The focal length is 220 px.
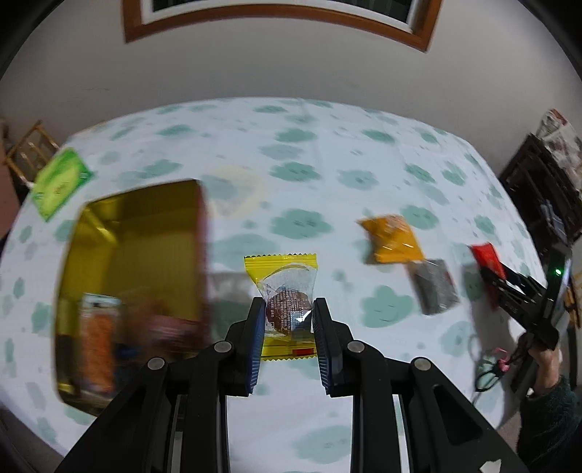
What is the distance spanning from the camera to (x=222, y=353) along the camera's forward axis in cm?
7.2

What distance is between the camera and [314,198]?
28.3cm

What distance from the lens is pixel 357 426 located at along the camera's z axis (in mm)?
45

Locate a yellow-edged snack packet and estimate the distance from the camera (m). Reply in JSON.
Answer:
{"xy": [282, 276], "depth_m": 0.127}

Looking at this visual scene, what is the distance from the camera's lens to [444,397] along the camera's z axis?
46mm

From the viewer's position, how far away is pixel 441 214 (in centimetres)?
30.0

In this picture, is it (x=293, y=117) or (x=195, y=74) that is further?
(x=195, y=74)

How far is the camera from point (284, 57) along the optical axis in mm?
777

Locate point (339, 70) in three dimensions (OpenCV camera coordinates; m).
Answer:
(0.245, -0.884, 0.840)

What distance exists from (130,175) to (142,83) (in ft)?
3.294

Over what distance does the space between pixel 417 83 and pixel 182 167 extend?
1.313m

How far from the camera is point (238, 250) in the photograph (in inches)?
9.31

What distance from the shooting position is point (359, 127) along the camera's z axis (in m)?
0.401

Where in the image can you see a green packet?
(58, 183)

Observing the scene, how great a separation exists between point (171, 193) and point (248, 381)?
22.7cm

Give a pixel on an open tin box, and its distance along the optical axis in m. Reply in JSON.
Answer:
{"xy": [145, 247], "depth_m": 0.224}

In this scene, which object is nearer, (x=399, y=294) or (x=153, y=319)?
(x=153, y=319)

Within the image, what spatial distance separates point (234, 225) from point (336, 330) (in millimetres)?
193

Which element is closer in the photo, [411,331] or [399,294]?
[411,331]

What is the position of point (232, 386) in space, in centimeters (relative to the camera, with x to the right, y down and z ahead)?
(-2.0, 4.7, 6.4)
